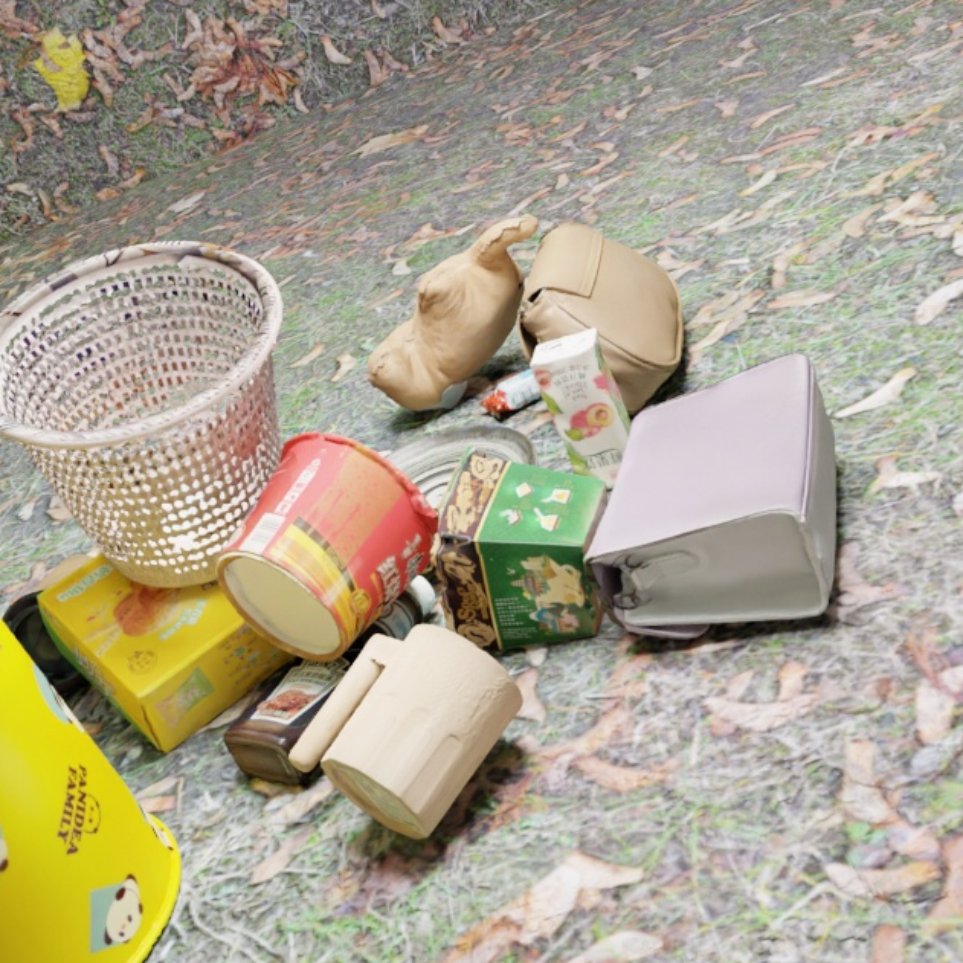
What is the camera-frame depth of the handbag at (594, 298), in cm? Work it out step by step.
Edge pixels: (524, 280), (681, 362)
Actual span across the view: about 15.6 cm
Span in the image = sqrt((681 - 524)^2 + (362 - 280)^2) = 177 px
Focal length: about 1400 px
Distance from the camera = focal length * actual span / span in the image = 1400 * 15.6 / 177 = 123.4 cm
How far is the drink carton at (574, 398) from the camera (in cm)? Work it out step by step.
Edge pixels: (555, 338), (612, 485)
Actual span across the view: about 12.3 cm
Span in the image = sqrt((612 - 555)^2 + (485 - 338)^2) = 158 px
Distance from the camera = focal length * actual span / span in the image = 1400 * 12.3 / 158 = 109.0 cm
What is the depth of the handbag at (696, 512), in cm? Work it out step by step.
Edge pixels: (759, 365), (759, 623)
Actual span across the view: about 17.4 cm
Span in the image = 623 - 365 = 258 px
Distance from the camera = focal length * actual span / span in the image = 1400 * 17.4 / 258 = 94.4 cm
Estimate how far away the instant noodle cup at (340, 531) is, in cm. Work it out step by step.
Edge pixels: (382, 456), (274, 644)
Actual span across the view: about 15.2 cm
Span in the image = sqrt((382 - 274)^2 + (644 - 456)^2) = 217 px
Distance from the camera = focal length * actual span / span in the image = 1400 * 15.2 / 217 = 98.1 cm
